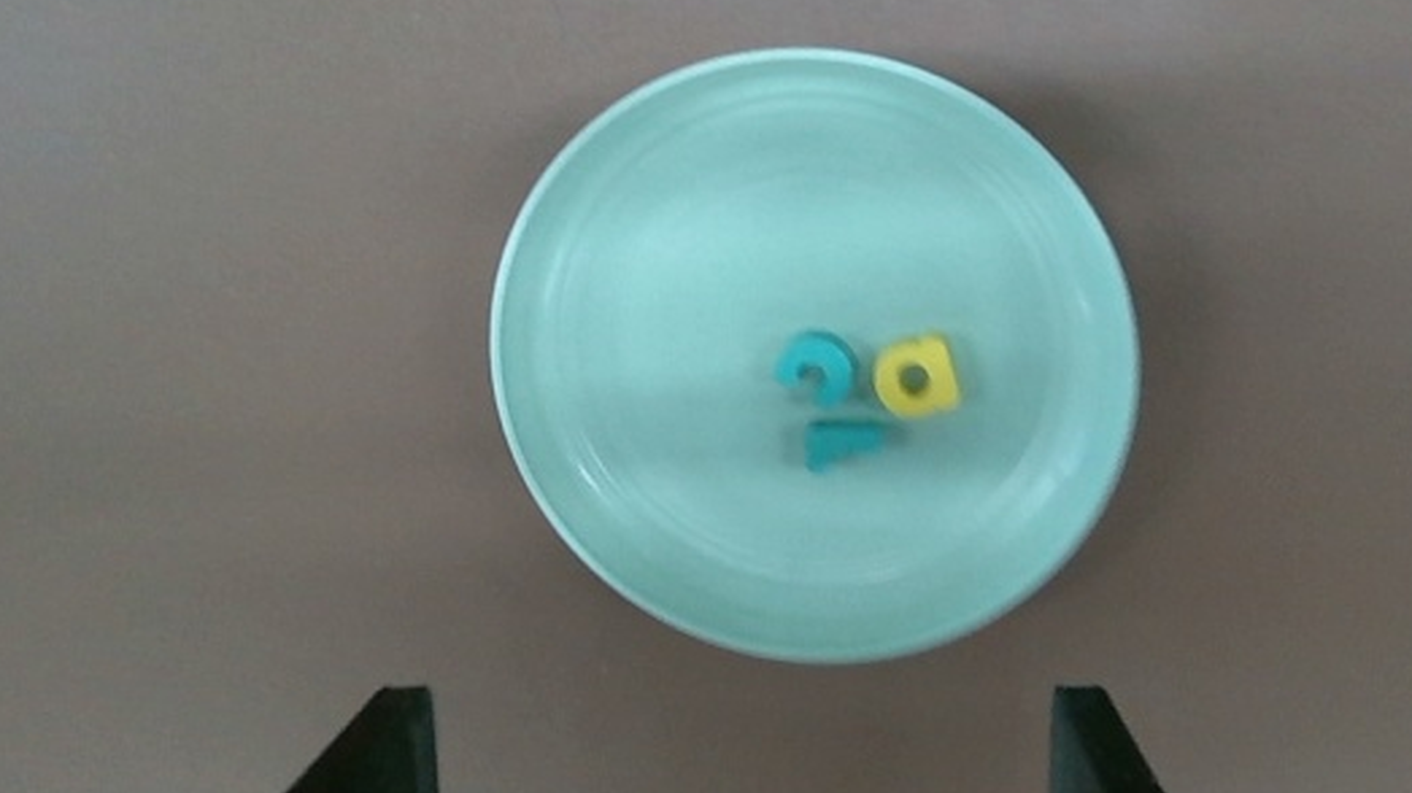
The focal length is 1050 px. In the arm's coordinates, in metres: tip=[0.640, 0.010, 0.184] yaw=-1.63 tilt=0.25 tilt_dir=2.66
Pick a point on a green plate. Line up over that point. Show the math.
Green plate: pixel (770, 195)
Going straight down, the gripper lands at: (839, 332)
Offset right in the image ≈ -0.022 m
Offset up in the image ≈ 0.045 m
Image right, in the arm's axes = (cos(yaw), sin(yaw)) = (cos(-1.63), sin(-1.63)) = (-0.059, -0.998)
Image up, in the arm's axes = (-sin(yaw), cos(yaw)) = (0.998, -0.059)
Move = offset right × image right + offset up × image up = -0.022 × (-0.059, -0.998) + 0.045 × (0.998, -0.059) = (0.046, 0.019) m
New position = tip + move = (0.640, 0.010) + (0.046, 0.019) = (0.686, 0.029) m
Distance to move = √(0.046² + 0.019²) = 0.050 m
Already lined up (within 0.02 m)? 0.050 ≥ 0.02, so no
